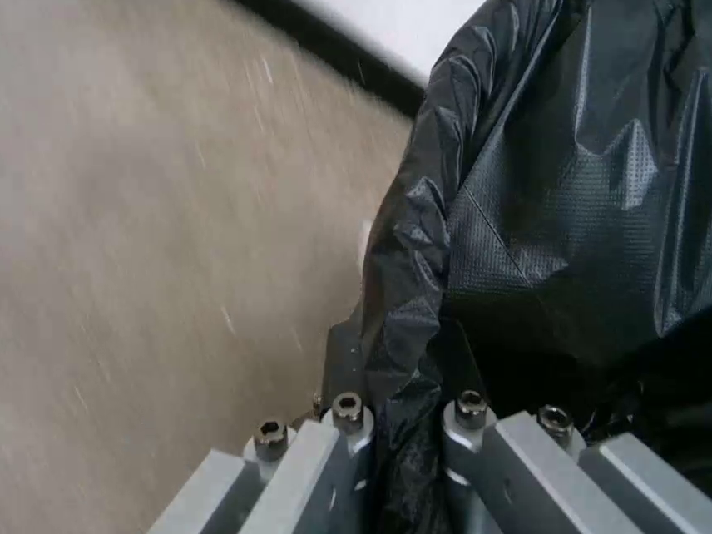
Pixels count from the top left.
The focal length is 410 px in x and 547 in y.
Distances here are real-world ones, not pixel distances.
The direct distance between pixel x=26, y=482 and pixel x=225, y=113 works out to 326 mm.
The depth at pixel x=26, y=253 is 349 mm.
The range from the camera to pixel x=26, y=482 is 296 mm.
